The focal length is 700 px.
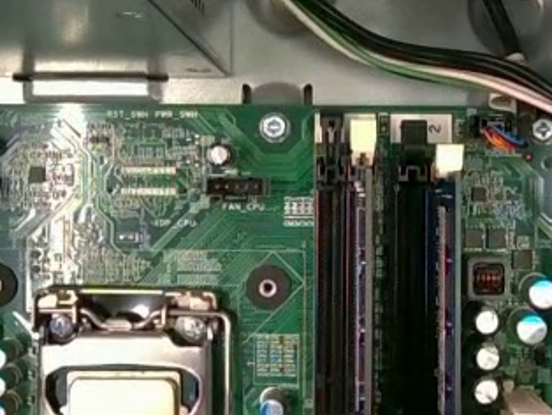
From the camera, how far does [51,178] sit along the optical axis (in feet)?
0.636

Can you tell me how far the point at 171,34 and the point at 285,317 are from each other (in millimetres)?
85

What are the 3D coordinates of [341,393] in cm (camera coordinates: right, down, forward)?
(1.7, 4.6, 17.7)

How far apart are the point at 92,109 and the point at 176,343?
0.067 metres

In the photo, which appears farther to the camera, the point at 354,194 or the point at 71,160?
the point at 71,160

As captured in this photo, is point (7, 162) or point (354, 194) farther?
point (7, 162)

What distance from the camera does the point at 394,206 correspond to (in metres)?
0.177

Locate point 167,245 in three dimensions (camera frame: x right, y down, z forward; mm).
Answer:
(-29, 10, 192)

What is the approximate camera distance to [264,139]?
18.9 cm

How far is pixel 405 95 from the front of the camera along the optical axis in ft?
0.629

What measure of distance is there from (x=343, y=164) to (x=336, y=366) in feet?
0.167

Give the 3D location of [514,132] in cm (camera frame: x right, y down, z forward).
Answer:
(6.3, -2.0, 18.1)

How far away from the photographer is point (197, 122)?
0.625 ft

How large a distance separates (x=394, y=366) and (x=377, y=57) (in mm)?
80

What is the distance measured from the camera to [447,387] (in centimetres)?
17.1

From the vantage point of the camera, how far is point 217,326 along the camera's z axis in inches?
7.46

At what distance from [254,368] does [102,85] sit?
0.289 feet

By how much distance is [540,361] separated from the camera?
0.180 meters

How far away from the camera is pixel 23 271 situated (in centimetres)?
19.5

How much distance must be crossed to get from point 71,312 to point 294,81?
87mm
